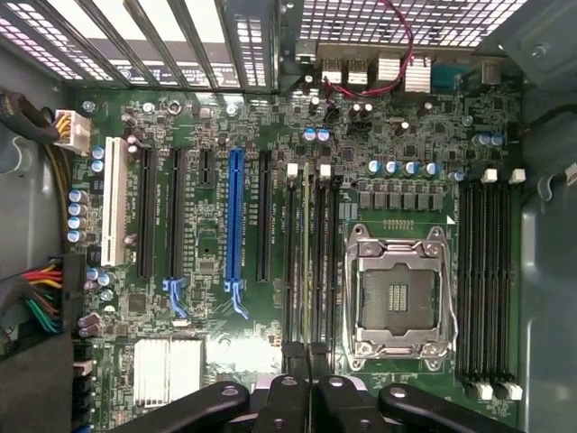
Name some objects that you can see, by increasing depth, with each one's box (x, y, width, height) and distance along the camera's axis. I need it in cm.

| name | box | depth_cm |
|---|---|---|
| red cable | [24, 272, 37, 8] | 20.5 |
| multicolored wire bundle | [23, 263, 39, 71] | 21.2 |
| white power connector | [55, 110, 36, 46] | 23.4 |
| red cable | [325, 0, 89, 101] | 24.6 |
| green motherboard | [74, 79, 446, 353] | 24.9 |

